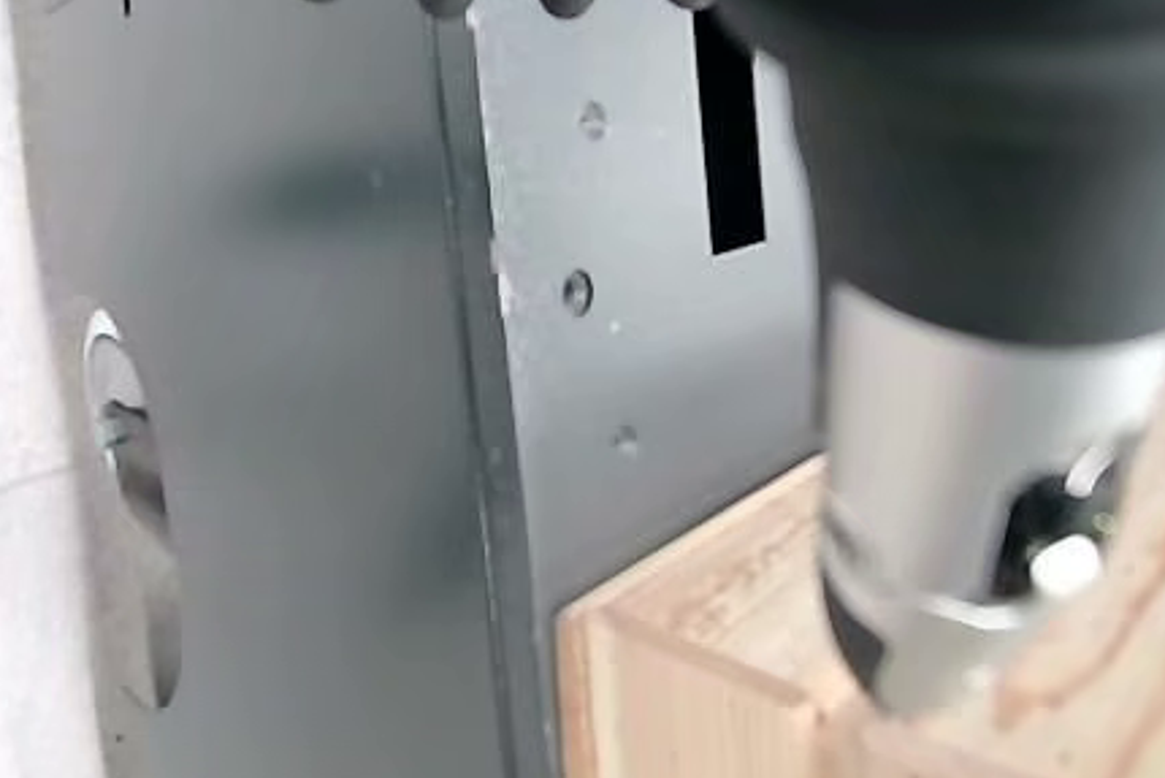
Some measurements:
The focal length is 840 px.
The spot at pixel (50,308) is 0.000 meters above the floor.
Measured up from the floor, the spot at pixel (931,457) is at 0.530 meters.
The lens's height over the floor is 0.560 meters.
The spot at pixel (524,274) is 0.410 meters above the floor.
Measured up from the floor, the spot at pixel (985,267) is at 0.538 meters.
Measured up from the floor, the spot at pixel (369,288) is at 0.356 meters.
